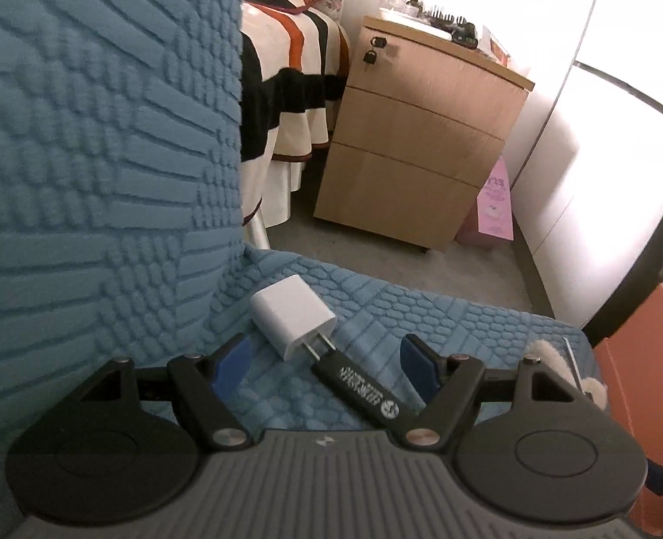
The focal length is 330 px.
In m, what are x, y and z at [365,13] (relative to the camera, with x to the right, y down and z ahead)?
(0.111, -0.812, 0.800)

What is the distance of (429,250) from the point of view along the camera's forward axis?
986mm

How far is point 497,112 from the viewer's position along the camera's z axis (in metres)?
0.616

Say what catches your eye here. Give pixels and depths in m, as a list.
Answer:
- small white plastic wall charger (291, 323): 0.200 m
- black rectangular USB stick (357, 385): 0.196 m
- blue quilted seat cover (437, 322): 0.255 m

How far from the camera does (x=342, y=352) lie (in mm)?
212

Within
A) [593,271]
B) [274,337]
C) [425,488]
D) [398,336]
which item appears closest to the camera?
[425,488]

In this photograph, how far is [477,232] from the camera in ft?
3.182

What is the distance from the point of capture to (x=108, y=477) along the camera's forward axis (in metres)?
0.040

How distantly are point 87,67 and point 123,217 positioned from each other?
61 mm

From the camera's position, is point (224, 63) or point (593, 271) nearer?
point (224, 63)

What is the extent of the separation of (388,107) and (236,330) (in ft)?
2.086

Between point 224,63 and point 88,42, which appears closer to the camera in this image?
point 88,42

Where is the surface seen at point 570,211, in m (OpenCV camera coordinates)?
(0.745, -0.176, 0.803)

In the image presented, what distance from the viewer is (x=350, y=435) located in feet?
0.203

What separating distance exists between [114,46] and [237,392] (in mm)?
187

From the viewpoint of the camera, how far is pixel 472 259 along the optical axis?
39.87 inches

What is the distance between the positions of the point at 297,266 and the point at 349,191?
2.009ft

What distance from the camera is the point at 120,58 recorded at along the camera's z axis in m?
0.076
